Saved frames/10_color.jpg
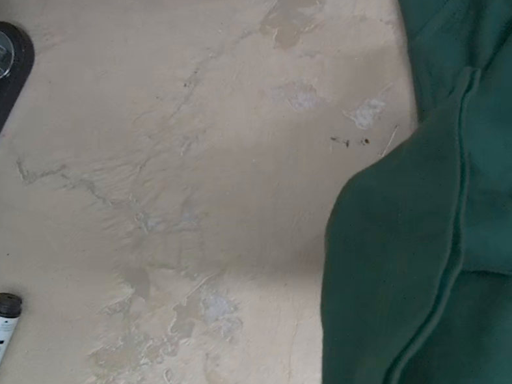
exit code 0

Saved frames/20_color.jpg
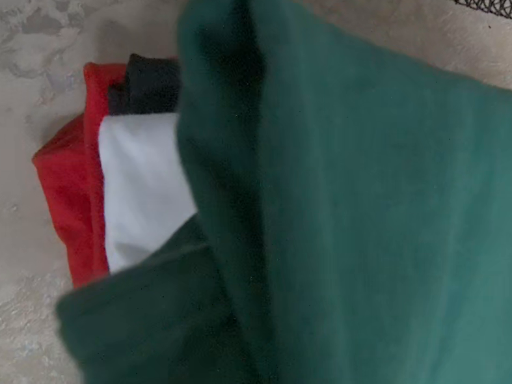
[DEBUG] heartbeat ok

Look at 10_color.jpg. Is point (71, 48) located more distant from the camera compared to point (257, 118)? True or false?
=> True
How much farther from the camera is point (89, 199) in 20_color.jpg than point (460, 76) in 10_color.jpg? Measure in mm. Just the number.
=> 33
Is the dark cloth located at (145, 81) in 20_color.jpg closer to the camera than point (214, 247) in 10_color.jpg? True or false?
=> True
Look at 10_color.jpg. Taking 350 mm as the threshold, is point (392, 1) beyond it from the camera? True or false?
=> False
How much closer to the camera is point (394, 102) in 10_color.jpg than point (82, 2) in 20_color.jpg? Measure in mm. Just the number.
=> 38
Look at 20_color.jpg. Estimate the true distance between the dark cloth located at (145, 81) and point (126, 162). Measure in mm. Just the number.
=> 41
